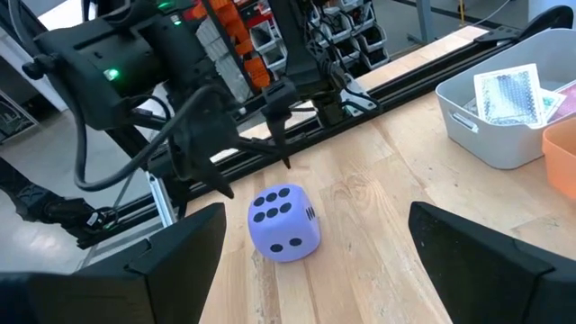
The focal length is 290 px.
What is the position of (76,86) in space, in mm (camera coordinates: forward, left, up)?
(224, 165, 59)

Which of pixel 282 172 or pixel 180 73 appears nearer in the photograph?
pixel 180 73

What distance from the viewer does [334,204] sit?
1.484ft

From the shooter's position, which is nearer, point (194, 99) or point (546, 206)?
point (194, 99)

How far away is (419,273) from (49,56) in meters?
0.398

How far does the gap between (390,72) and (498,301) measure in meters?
0.670

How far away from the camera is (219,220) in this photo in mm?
97

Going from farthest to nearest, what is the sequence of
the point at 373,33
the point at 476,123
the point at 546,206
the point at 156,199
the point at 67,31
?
the point at 373,33 → the point at 156,199 → the point at 476,123 → the point at 546,206 → the point at 67,31

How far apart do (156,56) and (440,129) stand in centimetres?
42.9

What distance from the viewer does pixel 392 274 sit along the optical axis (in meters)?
0.336

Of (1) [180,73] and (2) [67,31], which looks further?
(1) [180,73]

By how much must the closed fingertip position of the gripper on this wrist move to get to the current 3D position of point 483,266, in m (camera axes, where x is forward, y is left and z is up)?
(-0.038, -0.037, -0.007)

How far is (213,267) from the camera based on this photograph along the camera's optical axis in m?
0.094

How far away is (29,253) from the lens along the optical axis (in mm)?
2449

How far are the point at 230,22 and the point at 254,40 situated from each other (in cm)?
34.5

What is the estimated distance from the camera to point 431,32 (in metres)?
2.263

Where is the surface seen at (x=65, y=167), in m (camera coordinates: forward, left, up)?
(3.371, 2.613, -0.052)

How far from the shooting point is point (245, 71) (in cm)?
250.7

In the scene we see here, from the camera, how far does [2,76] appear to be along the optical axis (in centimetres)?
434.2

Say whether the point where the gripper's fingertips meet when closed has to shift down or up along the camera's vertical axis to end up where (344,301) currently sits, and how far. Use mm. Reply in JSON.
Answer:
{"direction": "down", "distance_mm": 142}

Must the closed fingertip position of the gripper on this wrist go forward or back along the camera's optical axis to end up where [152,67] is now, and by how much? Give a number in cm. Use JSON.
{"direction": "forward", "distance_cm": 13.7}

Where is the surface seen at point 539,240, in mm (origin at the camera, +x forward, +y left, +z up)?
(299, -259, -80)

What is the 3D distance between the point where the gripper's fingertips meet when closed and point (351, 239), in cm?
30.6

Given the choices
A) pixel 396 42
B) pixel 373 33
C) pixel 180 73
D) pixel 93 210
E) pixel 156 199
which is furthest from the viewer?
pixel 396 42

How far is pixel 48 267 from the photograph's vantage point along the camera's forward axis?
2.168 meters

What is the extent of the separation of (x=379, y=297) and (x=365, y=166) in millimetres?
215

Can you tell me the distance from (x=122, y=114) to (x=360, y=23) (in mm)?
2068
